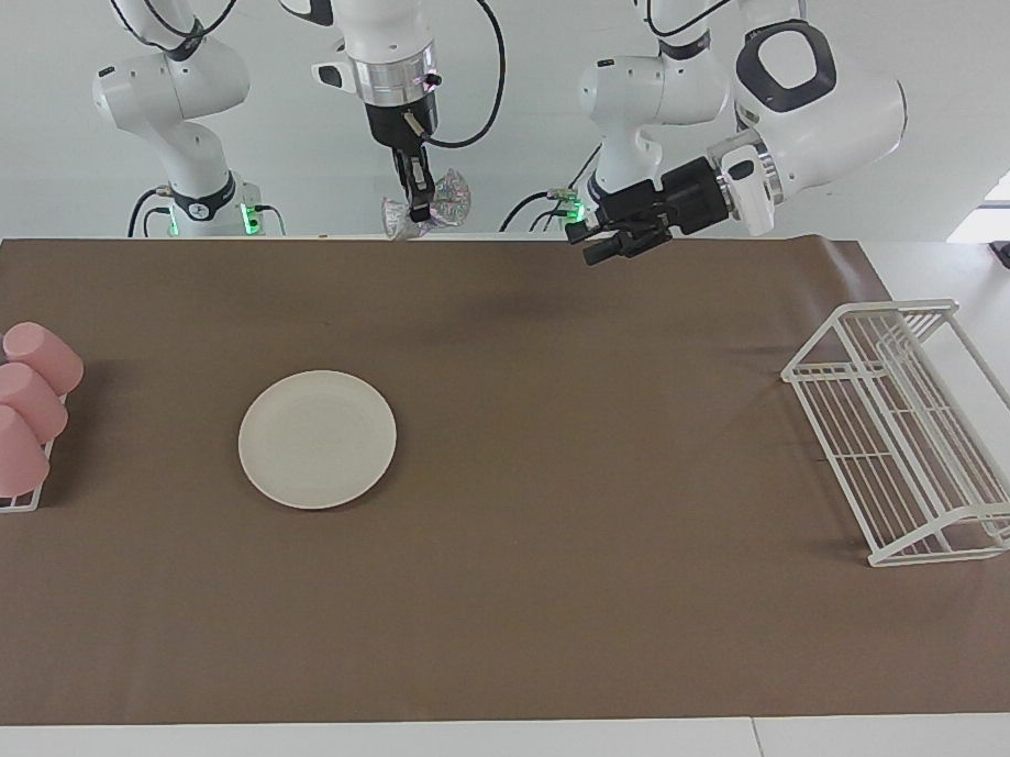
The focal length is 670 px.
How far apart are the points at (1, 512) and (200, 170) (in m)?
0.656
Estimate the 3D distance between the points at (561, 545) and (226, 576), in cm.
44.5
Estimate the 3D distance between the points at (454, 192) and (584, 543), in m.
0.495
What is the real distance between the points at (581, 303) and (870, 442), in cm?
47.7
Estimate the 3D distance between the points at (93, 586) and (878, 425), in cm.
114.1
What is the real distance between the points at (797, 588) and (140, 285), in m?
1.106
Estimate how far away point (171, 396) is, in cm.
103.9
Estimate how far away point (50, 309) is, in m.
1.136
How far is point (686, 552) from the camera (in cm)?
90.6
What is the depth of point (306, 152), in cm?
182.8
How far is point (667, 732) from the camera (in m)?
0.777
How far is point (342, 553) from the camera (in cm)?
89.9
